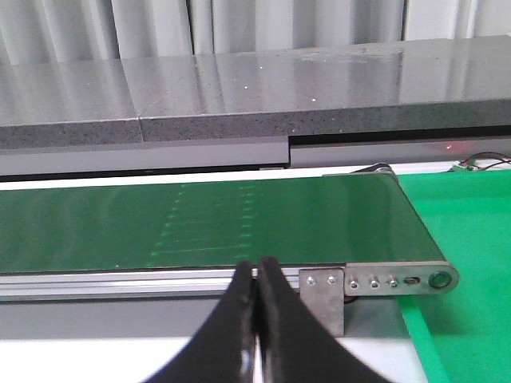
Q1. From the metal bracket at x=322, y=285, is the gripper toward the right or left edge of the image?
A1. left

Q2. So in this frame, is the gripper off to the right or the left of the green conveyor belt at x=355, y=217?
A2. left

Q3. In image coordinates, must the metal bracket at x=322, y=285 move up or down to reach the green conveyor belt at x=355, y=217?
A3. up

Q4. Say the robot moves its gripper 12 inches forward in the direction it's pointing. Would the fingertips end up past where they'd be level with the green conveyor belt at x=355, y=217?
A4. yes

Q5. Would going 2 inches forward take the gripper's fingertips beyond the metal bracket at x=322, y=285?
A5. no

